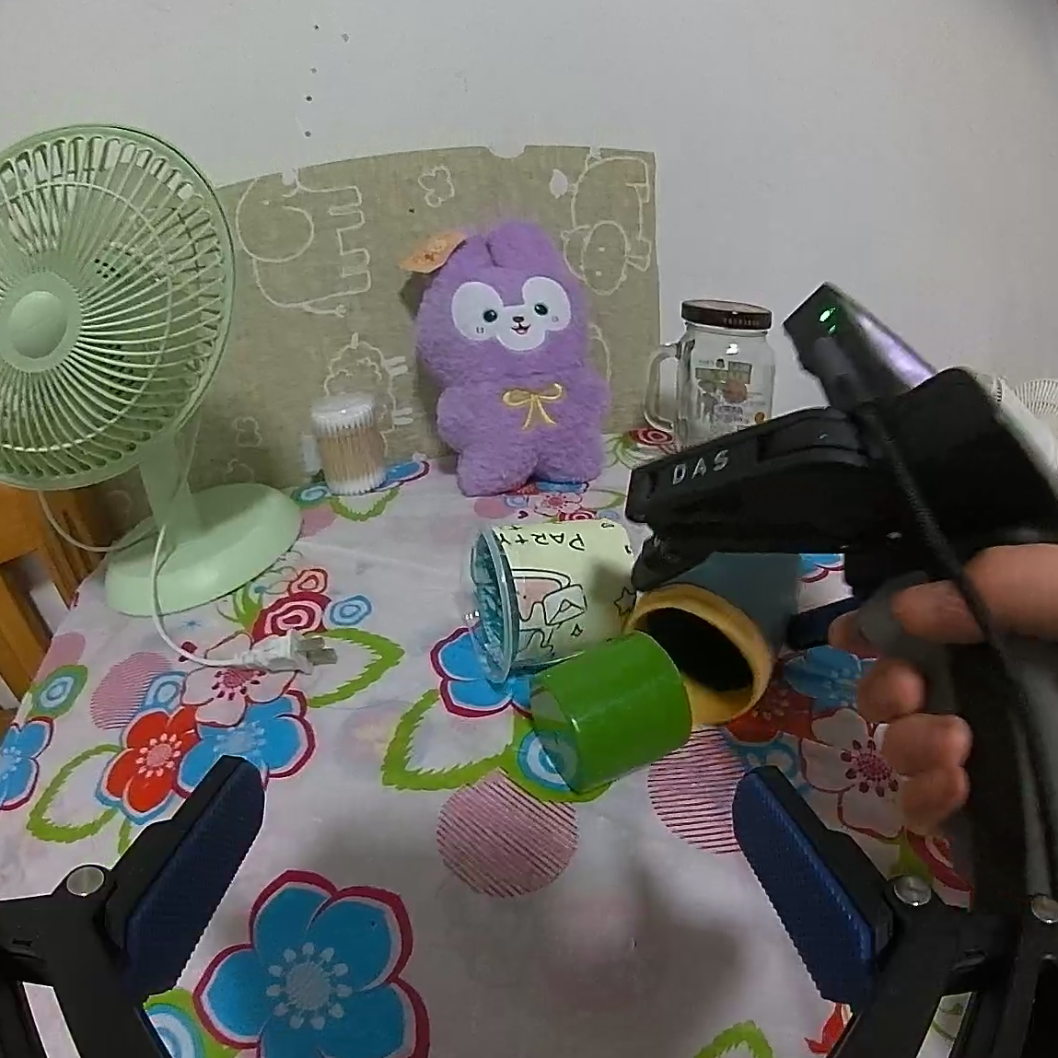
the small container at pixel 348,436 physical width:
5.5 cm
greater camera distance (the small container at pixel 348,436, the small green cup):
The small container
depth at the green desk fan:
19.1 cm
